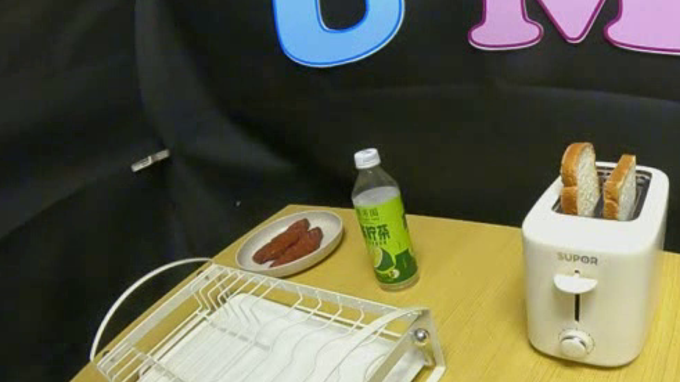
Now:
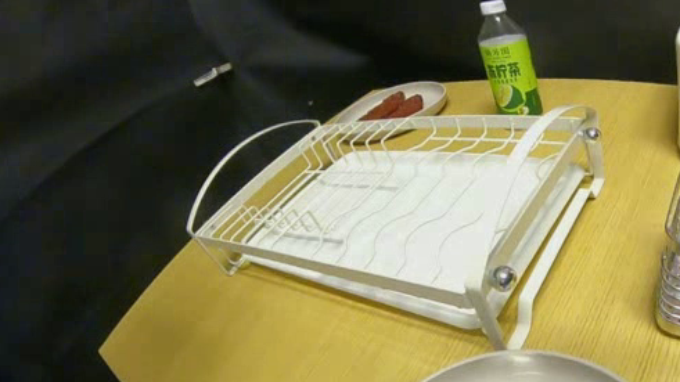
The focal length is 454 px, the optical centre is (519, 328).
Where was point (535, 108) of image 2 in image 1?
[407, 272]
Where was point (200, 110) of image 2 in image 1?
[135, 197]
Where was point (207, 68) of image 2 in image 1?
[145, 153]
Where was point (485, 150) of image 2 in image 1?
[343, 325]
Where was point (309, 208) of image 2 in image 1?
[195, 354]
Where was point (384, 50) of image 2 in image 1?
[306, 160]
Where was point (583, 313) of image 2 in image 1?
out of view
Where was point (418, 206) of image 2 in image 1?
[278, 372]
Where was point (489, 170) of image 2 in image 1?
[344, 341]
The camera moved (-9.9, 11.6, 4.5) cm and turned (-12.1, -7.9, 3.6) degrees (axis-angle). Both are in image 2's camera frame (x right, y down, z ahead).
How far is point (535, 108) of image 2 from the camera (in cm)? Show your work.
Same point in image 1: (407, 272)
Lens distortion: too large to triangulate
Estimated depth ≈ 52.0 cm
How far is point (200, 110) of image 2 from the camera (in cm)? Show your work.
Same point in image 1: (135, 197)
Lens distortion: too large to triangulate
Estimated depth ≈ 76.0 cm
